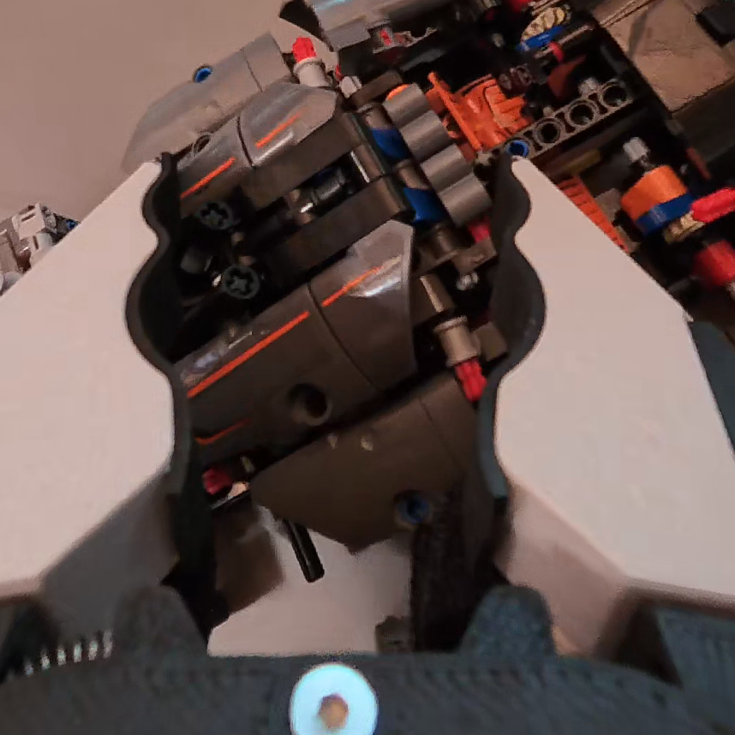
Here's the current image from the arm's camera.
- Report the depth value at the surface at (564, 337).
- 89 mm
- distance camera the surface at (631, 205)
- 141 mm
- Who's farther from the camera here, the surface at (452, 405) or the surface at (60, 158)?
- the surface at (60, 158)
- quick q: the surface at (261, 494) under 60 mm from the cam? Yes or no?
- no
- What is the true 3D distance from the surface at (452, 405) to the surface at (254, 295)?
- 44 mm
- Please tell me the depth of the surface at (254, 295) as seen from the camera.
- 136 mm
- Tell me the distance between the camera and the surface at (391, 458).
- 135 mm
- Based on this photo, what's the distance between the surface at (631, 205) and the surface at (60, 158)?
- 176 mm
